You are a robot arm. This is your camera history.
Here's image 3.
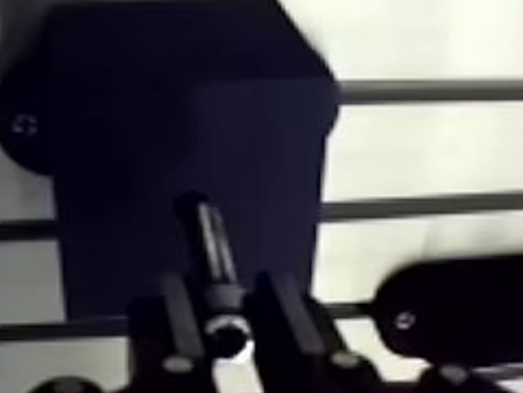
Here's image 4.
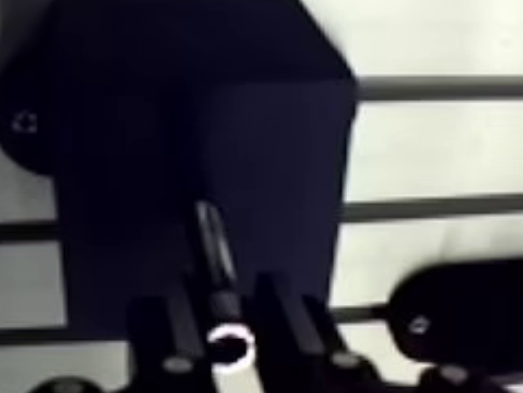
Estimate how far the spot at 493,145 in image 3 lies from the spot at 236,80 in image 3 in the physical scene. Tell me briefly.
About 148 mm apart.
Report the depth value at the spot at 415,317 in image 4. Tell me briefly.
Roughly 332 mm.
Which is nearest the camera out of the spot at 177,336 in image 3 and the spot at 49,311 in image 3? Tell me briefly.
The spot at 177,336 in image 3, I think.
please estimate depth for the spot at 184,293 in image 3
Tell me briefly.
Close to 167 mm.
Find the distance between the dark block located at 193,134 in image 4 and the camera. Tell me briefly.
200 mm from the camera.
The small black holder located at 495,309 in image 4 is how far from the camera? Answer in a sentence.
That's 329 mm.
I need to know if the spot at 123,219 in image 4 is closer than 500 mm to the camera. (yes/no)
Yes
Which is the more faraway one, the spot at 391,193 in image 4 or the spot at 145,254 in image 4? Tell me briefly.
Probably the spot at 391,193 in image 4.
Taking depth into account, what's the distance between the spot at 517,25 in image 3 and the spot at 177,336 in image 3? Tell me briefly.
roughly 205 mm
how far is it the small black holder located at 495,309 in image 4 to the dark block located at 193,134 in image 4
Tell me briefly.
Looks like 181 mm.
